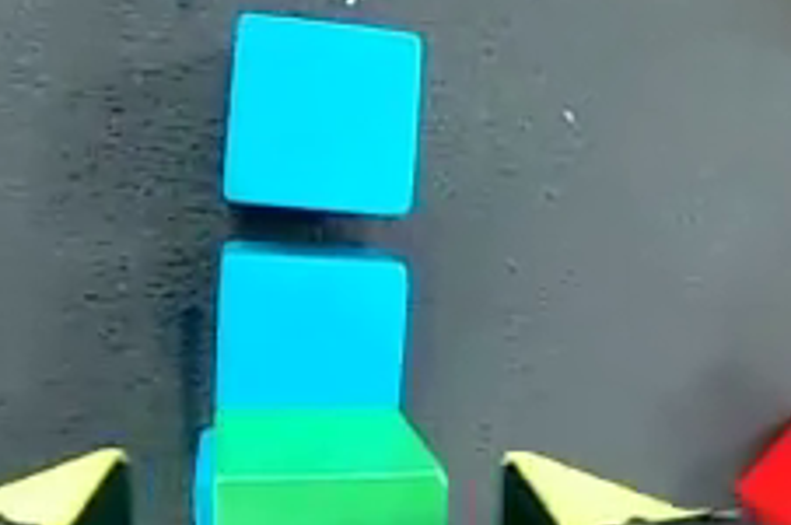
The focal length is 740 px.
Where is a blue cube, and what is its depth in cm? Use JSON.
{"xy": [323, 120], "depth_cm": 11.6}
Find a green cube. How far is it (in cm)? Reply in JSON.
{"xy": [330, 502], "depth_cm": 8.6}
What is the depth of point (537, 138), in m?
0.15
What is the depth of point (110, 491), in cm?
10.6
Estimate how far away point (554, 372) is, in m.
0.15
